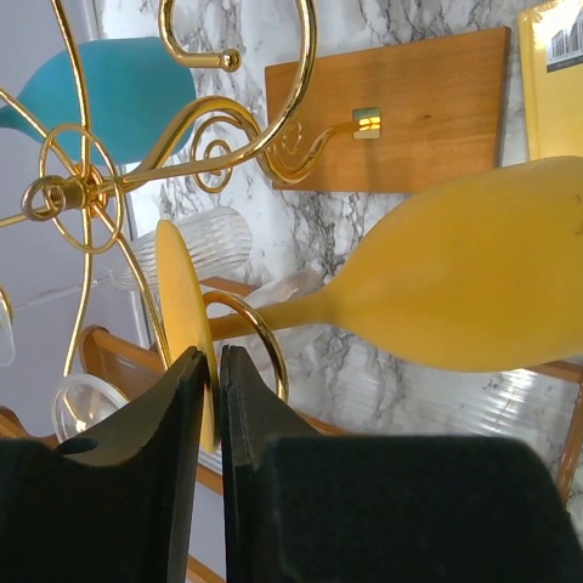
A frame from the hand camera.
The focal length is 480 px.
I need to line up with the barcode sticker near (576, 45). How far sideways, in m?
Roughly 0.239 m right for the barcode sticker near (576, 45).

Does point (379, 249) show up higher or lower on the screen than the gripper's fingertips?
Point (379, 249) is higher in the photo.

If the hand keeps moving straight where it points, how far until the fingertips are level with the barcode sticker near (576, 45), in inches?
About 9.9 in, forward only.

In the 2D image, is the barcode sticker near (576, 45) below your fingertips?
No.

